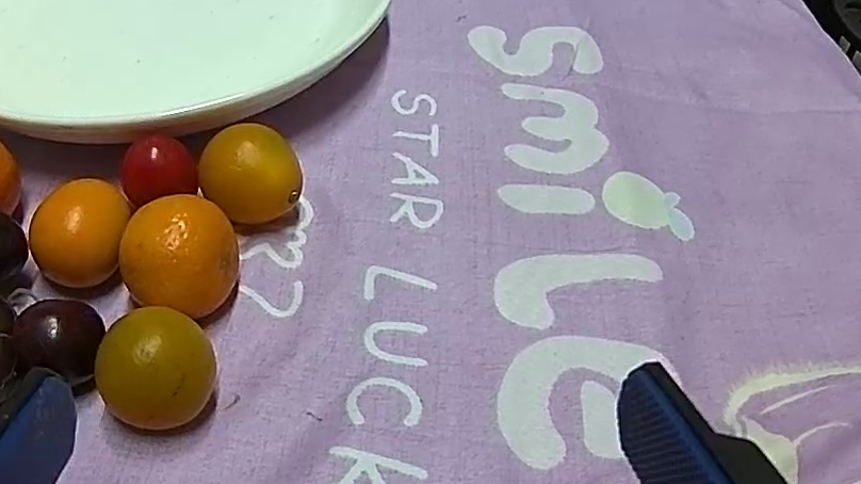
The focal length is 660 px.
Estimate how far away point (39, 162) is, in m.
0.26
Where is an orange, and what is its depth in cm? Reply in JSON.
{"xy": [177, 246], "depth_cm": 19.5}
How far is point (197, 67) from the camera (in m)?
0.30
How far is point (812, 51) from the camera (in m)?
0.35
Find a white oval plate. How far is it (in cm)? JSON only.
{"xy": [172, 1], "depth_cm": 33.7}
